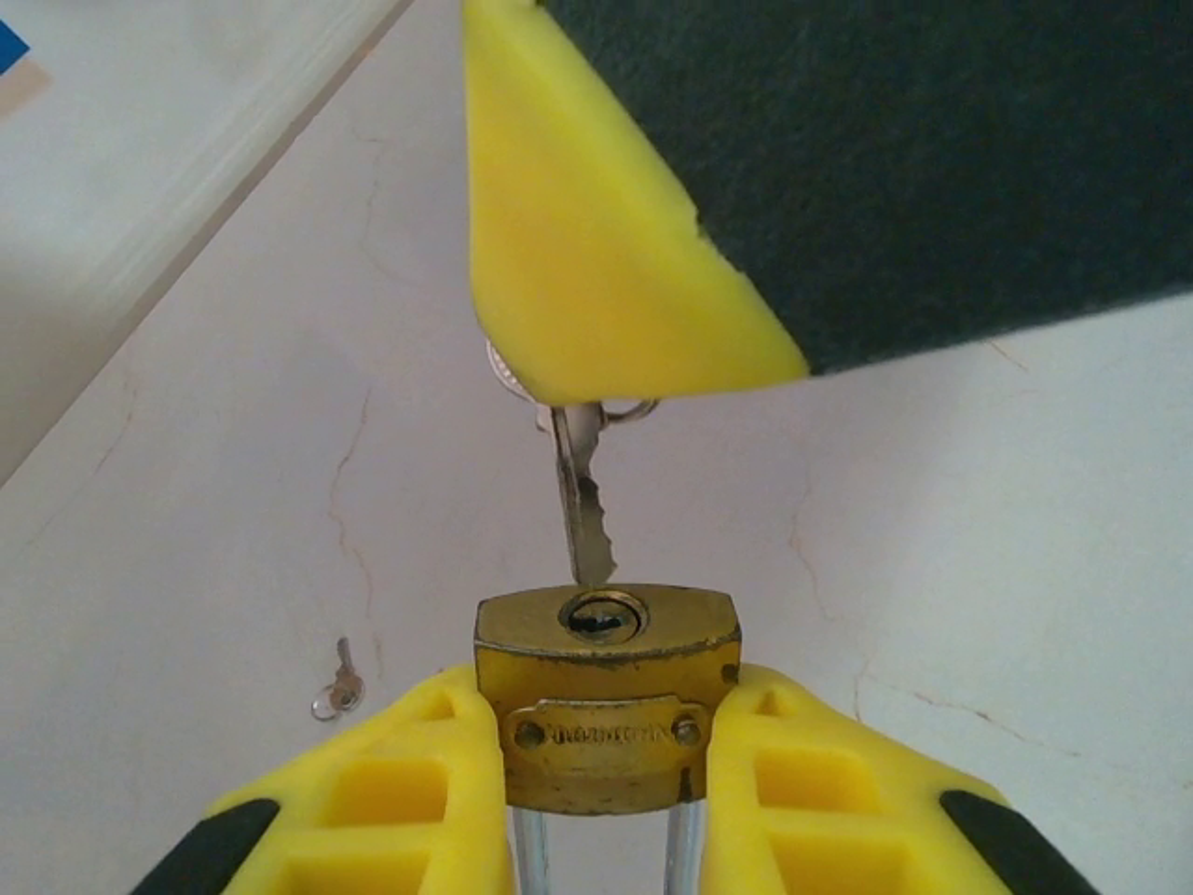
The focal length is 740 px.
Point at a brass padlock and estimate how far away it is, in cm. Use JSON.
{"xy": [606, 681], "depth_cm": 8.0}
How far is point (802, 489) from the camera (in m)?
0.263
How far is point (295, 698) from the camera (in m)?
0.291
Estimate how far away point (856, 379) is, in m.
0.278
